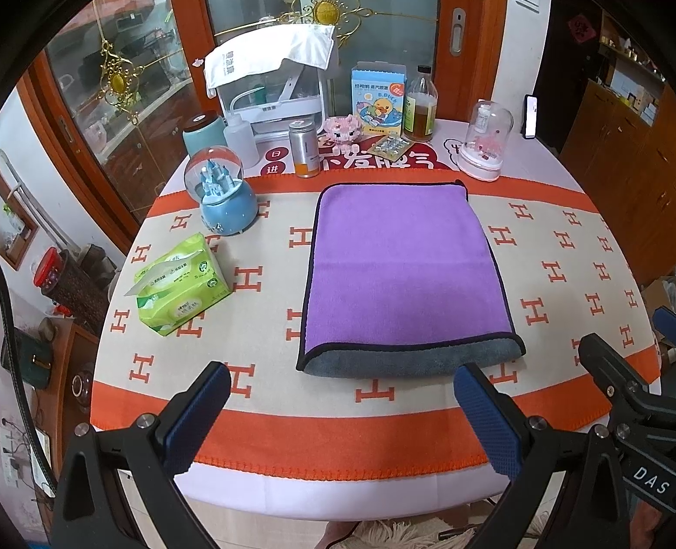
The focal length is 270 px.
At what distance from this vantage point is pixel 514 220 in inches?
16.88

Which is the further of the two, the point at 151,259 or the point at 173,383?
the point at 151,259

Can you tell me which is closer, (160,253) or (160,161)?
(160,253)

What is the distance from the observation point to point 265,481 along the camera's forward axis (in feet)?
0.757

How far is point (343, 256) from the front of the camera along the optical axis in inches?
15.39

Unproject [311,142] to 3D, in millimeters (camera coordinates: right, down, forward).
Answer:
(-49, -245, 451)

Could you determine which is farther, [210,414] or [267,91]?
[267,91]

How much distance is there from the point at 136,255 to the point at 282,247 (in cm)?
32.7

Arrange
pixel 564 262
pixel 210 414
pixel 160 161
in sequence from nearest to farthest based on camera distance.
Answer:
pixel 210 414 < pixel 564 262 < pixel 160 161

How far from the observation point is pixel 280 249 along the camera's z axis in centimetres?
41.1

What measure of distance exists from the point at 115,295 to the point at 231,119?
1.395 feet

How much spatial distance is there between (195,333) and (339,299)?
213mm

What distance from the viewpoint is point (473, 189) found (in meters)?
0.477

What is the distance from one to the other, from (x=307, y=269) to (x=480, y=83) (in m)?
0.748

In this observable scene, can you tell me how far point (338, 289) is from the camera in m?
0.361

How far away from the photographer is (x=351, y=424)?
10.58 inches

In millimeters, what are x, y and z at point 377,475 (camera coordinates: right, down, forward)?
(44, 221, 232)

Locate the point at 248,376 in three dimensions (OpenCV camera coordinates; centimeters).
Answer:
(-11.3, 12.6, 30.4)

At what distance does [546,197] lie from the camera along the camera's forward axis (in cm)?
47.1

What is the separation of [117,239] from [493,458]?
1.553 metres

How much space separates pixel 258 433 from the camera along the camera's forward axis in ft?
0.866

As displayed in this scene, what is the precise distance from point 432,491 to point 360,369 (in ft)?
0.575

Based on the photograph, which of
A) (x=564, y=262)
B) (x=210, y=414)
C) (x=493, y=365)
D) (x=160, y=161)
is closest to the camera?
(x=210, y=414)
